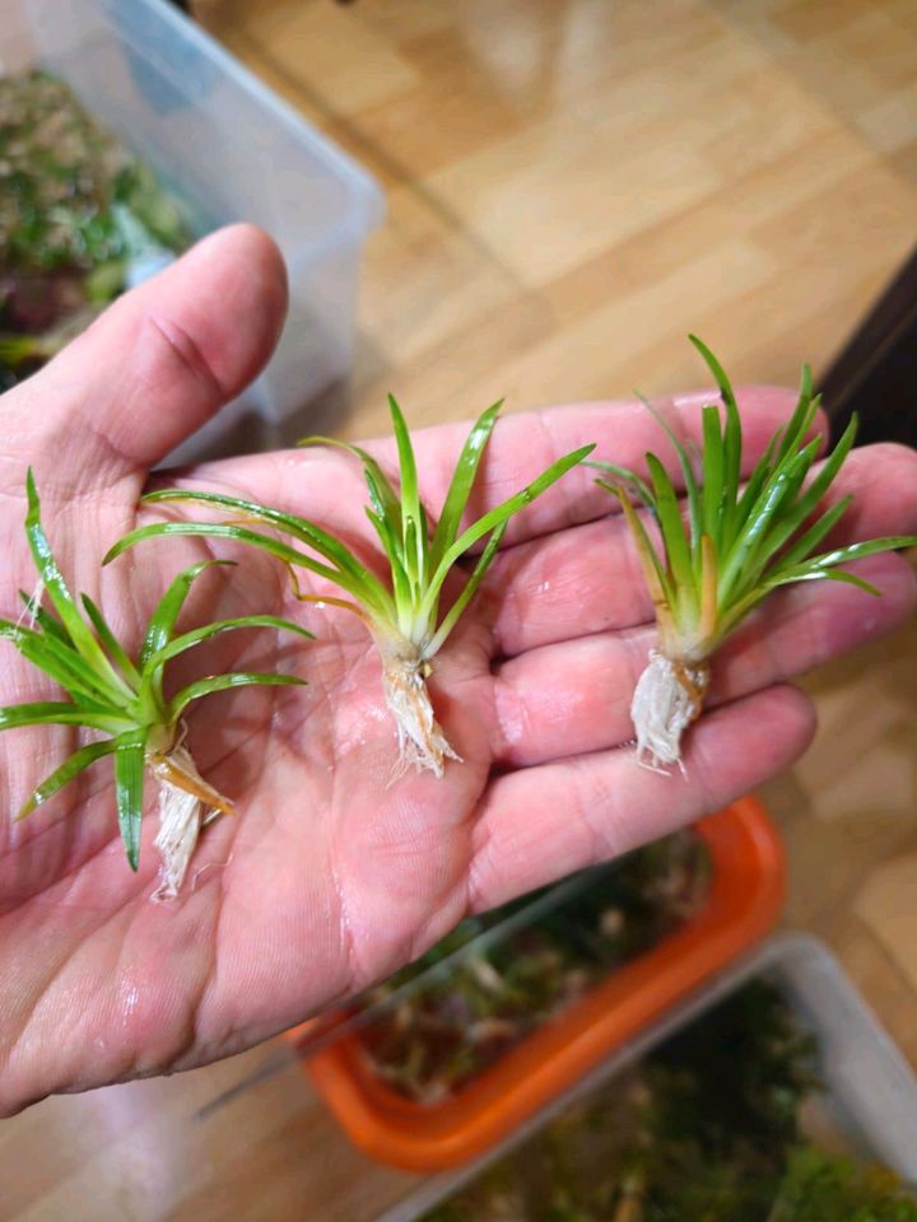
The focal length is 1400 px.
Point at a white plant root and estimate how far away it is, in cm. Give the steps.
Position in the image: (181, 815)
Edge pixels: (172, 899), (185, 749)
Size in pixels = sqrt((185 - 172)**2 + (899 - 749)**2) = 151 px
True size ~ 2.5 cm
Distance from the camera = focal length * true size / size in pixels = 1400 * 2.5 / 151 = 23.2 cm
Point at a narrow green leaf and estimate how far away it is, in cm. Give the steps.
Position in the image: (270, 545)
Edge pixels: (125, 535), (390, 596)
Size in pixels = sqrt((390 - 125)**2 + (596 - 535)**2) = 272 px
True size ~ 4.6 cm
Distance from the camera = focal length * true size / size in pixels = 1400 * 4.6 / 272 = 23.7 cm
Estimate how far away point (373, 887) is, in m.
0.24
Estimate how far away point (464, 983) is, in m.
0.32
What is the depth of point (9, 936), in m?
0.22
